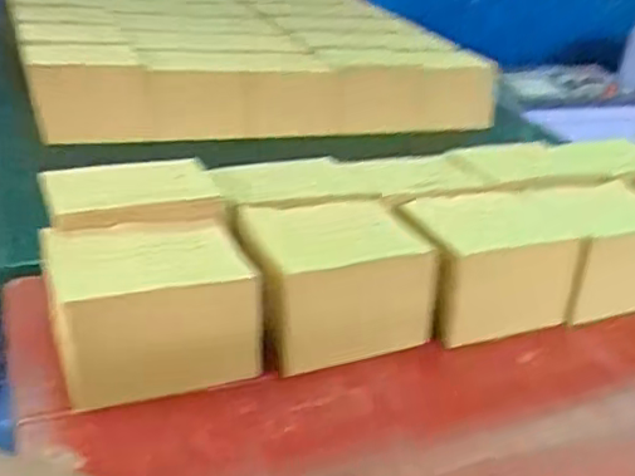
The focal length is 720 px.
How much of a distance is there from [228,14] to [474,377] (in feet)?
3.52

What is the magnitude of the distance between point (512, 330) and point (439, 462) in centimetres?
22.5

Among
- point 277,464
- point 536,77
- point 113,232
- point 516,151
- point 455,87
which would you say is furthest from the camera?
point 536,77

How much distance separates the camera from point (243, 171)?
0.82 metres

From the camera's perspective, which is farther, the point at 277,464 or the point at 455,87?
the point at 455,87

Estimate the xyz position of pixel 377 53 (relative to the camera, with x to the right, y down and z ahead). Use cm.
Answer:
(11.9, -36.3, 141.4)

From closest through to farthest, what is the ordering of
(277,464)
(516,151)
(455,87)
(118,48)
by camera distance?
(277,464) < (516,151) < (118,48) < (455,87)

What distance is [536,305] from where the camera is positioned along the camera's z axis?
0.77m

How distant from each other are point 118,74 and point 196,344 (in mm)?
536

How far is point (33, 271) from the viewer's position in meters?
0.76

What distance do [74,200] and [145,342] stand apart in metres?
0.20

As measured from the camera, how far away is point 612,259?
81.3 cm

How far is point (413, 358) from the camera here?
2.390 feet

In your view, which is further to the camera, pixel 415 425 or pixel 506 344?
pixel 506 344

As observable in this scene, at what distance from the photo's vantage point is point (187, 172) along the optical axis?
776 mm

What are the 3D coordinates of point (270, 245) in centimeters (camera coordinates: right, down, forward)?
(-4.9, 0.8, 75.8)

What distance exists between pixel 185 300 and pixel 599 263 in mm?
472

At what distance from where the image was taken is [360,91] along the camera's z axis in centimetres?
131.3

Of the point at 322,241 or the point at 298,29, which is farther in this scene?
the point at 298,29

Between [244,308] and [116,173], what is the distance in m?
0.22

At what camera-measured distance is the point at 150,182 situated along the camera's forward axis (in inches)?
30.38

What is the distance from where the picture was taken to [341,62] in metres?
1.37

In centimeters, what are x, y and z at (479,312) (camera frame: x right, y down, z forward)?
(16.7, 7.6, 74.0)
